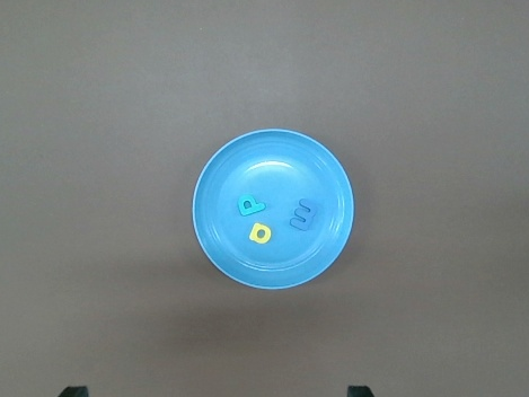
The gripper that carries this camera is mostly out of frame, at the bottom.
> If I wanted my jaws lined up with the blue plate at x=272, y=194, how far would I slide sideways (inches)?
1.6 inches right
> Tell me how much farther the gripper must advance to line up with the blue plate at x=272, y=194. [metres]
0.393 metres
